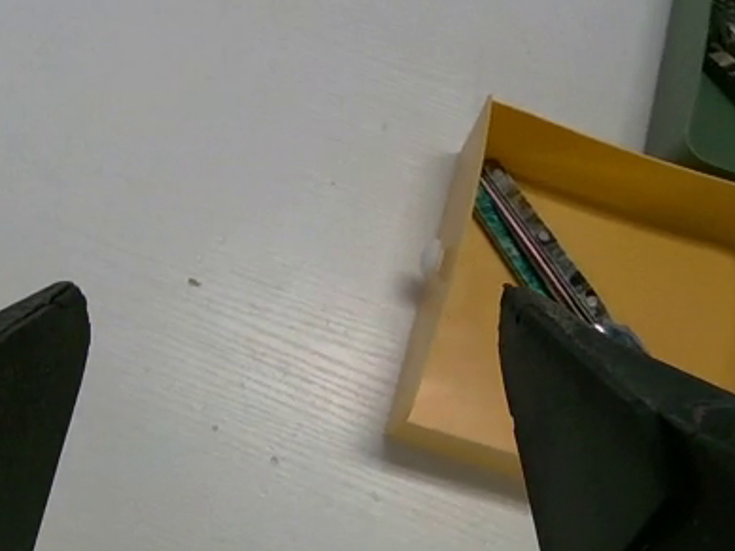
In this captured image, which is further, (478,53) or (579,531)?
(478,53)

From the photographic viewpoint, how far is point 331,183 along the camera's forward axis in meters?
0.440

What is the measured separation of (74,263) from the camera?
0.400 m

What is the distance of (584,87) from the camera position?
493 millimetres

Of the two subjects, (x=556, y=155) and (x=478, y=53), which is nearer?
(x=556, y=155)

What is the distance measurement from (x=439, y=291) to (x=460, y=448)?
0.252ft

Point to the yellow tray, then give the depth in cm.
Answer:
[671,270], 45.5 cm

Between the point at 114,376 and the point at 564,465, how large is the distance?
12.46 inches

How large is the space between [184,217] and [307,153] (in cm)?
8.4

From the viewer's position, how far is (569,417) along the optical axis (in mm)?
110

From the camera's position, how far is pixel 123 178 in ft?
1.382

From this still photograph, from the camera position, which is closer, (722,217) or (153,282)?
(153,282)

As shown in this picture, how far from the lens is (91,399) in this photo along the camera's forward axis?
37.8 cm

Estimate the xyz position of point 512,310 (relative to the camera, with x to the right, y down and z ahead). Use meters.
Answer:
(0.027, 0.006, 0.141)

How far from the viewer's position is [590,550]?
10.3cm

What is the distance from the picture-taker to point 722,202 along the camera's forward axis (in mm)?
432

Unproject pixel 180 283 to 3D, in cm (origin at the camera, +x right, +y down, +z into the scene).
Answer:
(-10.3, 0.5, 40.5)

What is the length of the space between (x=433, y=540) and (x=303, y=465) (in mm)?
75
